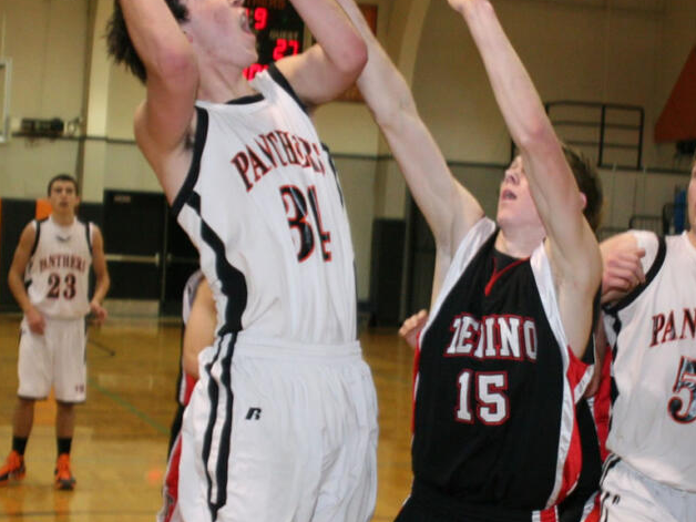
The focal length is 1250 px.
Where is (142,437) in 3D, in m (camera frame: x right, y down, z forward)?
(-1.57, 1.35, 9.66)

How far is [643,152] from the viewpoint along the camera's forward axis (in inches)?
954

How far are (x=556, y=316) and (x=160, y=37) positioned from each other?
1095 mm

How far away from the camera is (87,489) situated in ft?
24.9

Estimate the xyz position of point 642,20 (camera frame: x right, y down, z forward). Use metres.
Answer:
(5.74, -4.69, 24.19)

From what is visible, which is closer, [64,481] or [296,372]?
[296,372]

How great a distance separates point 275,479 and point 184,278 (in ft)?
65.3

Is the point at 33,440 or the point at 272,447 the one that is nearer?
the point at 272,447

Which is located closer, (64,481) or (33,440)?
(64,481)

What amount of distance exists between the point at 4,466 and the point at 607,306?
5.20 m

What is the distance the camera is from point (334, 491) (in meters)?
2.94

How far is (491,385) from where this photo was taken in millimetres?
2843

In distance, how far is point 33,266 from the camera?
800cm

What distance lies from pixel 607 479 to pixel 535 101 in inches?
52.0

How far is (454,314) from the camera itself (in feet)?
9.76

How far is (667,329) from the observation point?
3584mm

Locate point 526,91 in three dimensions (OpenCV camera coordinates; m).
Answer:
(0.40, -0.38, 2.77)

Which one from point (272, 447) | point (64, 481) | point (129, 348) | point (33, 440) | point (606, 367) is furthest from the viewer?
point (129, 348)

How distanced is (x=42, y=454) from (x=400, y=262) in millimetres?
14908

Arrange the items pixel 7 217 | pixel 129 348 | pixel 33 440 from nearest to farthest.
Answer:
pixel 33 440, pixel 129 348, pixel 7 217

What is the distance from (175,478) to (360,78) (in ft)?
4.70

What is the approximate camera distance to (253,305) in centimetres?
298

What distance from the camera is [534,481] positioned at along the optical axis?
279 cm
